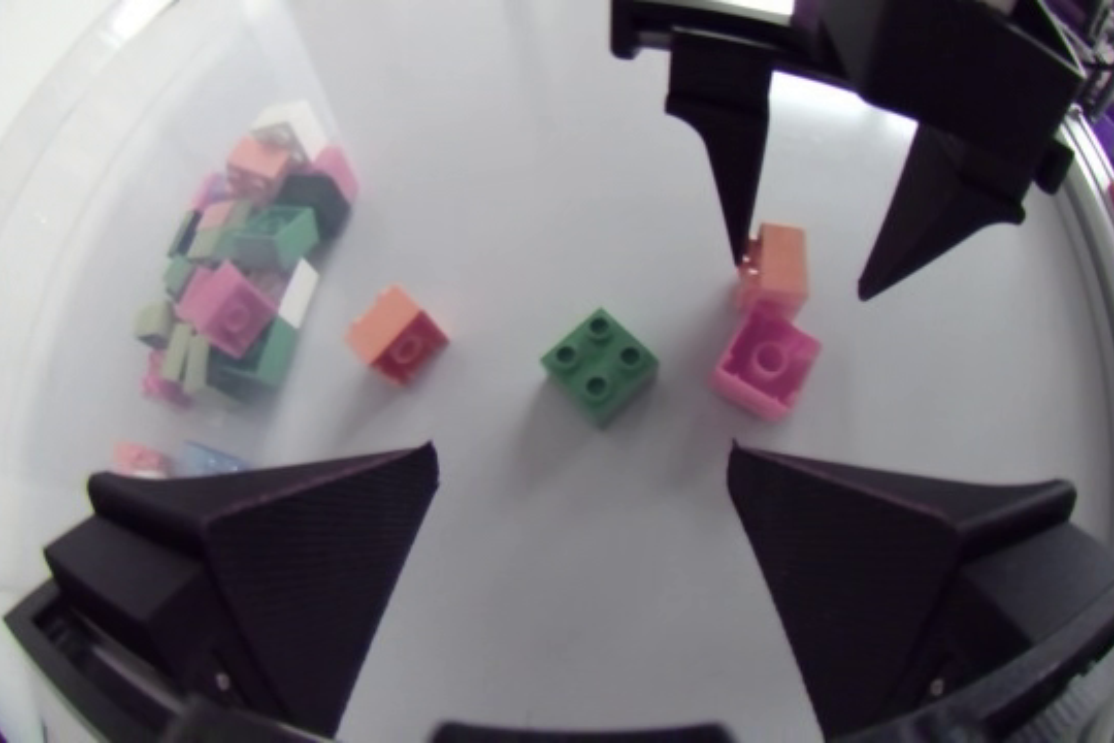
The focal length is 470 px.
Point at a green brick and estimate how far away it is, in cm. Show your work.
Position in the image: (603, 364)
Edges: (569, 334), (632, 397)
Span in the image = sqrt((632 - 569)**2 + (397 - 334)**2) = 89 px
True span ~ 3.2 cm
Depth = focal length * true span / span in the image = 470 * 3.2 / 89 = 16.9 cm
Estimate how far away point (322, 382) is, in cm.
19.6
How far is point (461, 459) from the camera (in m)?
0.18
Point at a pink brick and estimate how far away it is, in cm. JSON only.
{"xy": [762, 370], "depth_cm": 15.8}
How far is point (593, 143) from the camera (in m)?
0.24
